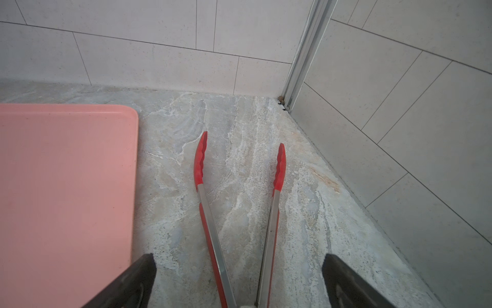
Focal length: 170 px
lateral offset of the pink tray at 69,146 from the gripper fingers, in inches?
Approximately 8 in left.

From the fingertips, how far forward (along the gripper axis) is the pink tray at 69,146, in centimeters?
I'd say 14 cm.

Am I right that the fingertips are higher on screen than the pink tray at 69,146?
No.

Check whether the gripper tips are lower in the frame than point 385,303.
No.

